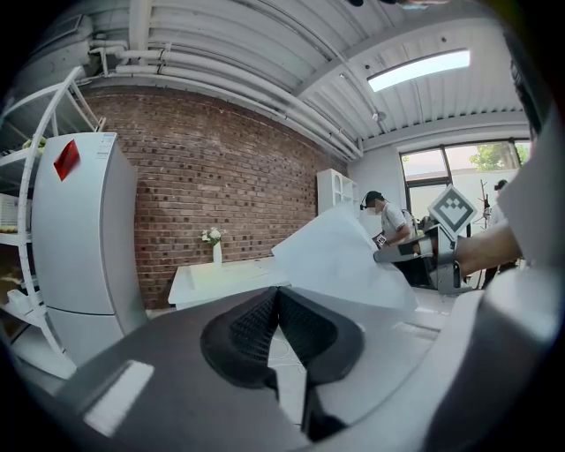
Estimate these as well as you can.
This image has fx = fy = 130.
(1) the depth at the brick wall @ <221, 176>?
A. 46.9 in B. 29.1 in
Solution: A
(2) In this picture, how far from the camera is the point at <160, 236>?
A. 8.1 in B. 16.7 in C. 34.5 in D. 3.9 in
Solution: C
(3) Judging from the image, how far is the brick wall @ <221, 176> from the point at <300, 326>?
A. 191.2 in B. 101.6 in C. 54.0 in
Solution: C
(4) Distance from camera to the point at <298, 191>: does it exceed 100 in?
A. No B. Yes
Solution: A
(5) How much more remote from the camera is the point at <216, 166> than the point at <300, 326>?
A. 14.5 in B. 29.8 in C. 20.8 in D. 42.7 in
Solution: D
